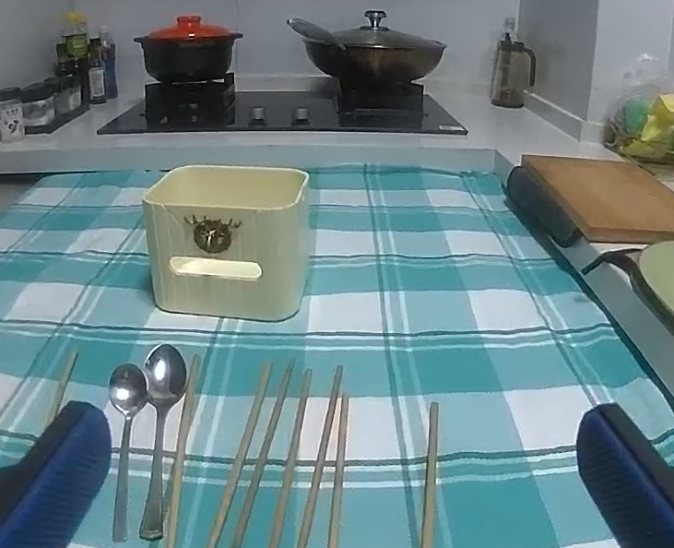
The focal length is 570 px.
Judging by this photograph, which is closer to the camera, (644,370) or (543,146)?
(644,370)

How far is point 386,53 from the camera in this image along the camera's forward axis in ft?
3.517

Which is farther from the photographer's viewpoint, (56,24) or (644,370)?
(56,24)

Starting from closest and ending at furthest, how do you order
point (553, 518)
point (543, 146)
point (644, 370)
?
1. point (553, 518)
2. point (644, 370)
3. point (543, 146)

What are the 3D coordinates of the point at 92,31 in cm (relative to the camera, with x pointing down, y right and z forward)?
(-66.7, -68.8, 137.5)

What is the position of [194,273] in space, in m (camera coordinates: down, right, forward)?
(0.000, -0.144, 0.561)

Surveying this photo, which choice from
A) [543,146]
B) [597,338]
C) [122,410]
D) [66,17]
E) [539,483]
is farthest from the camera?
[66,17]

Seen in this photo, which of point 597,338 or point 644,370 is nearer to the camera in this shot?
point 644,370

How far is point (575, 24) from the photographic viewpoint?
1052mm

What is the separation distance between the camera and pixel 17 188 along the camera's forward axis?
0.999 meters

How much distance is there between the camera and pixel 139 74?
56.96 inches

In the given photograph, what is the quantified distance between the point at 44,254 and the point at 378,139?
0.613 m

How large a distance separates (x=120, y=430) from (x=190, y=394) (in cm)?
6.9

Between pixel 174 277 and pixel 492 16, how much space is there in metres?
1.239

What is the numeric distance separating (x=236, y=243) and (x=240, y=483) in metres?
0.240

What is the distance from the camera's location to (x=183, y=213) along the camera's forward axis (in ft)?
1.743

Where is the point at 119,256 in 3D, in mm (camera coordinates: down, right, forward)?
(-19, -281, 695)

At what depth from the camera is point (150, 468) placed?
1.275 feet

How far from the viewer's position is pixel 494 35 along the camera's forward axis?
142.1 centimetres

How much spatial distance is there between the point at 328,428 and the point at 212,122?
0.842 metres

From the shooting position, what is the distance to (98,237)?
74.1 centimetres

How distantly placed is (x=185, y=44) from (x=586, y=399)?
1.025 meters

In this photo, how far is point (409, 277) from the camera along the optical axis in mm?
666
